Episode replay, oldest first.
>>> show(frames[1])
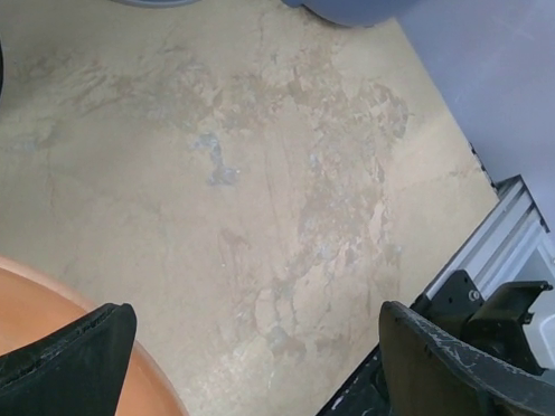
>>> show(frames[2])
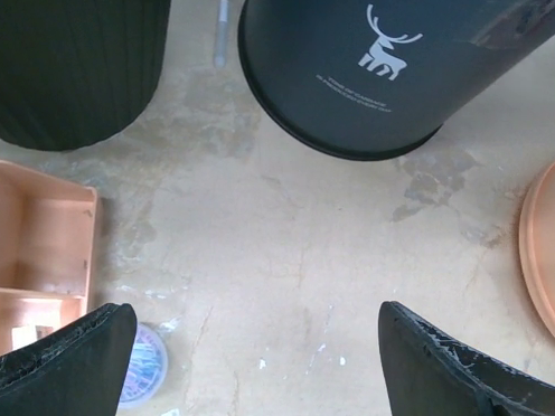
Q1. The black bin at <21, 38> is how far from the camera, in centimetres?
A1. 23.7

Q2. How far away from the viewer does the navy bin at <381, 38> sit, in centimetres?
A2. 30.5

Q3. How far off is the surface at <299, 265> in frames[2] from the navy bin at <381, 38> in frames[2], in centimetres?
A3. 20.5

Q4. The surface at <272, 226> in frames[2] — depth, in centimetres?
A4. 43.3

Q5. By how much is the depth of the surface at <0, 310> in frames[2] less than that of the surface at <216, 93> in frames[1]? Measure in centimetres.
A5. 17.9

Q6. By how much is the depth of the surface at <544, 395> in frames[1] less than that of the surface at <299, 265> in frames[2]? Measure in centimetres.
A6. 35.3

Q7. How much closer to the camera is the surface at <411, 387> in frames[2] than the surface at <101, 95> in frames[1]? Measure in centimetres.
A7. 31.8

